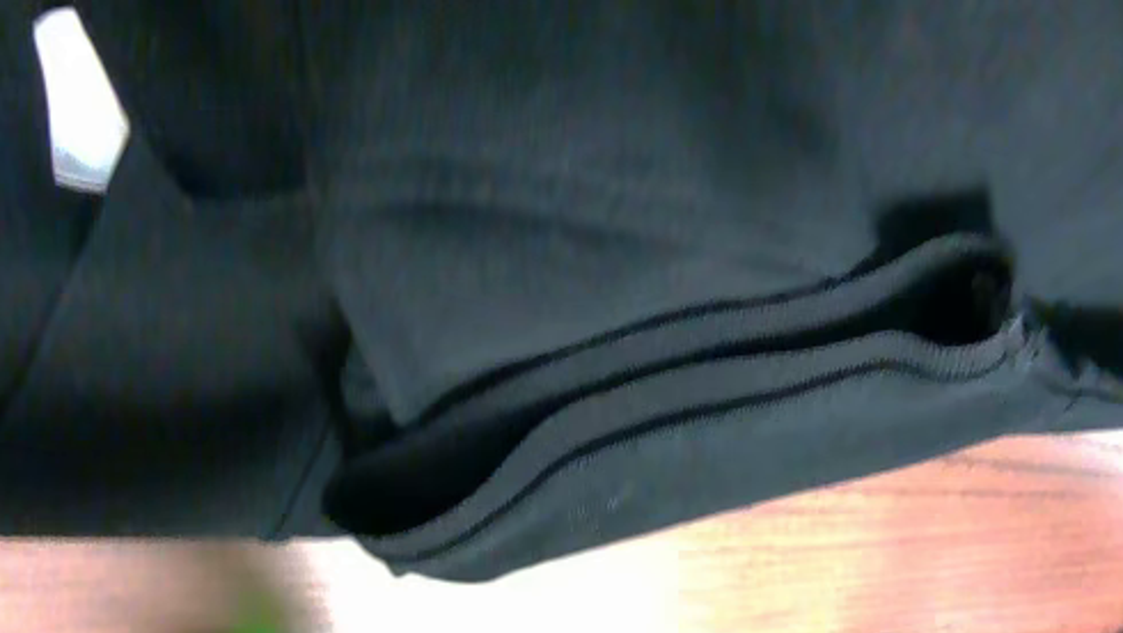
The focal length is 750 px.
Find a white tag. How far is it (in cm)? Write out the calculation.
Location: (76, 104)
Opposite edges: (47, 105), (115, 96)
Span in pixels = √((115 - 47)² + (105 - 96)²) = 69 px
Real span ≈ 1.2 cm
Depth = focal length × real span / span in pixels = 750 × 1.2 / 69 = 13.0 cm
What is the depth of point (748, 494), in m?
0.197
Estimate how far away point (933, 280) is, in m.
0.172
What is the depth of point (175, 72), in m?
0.129
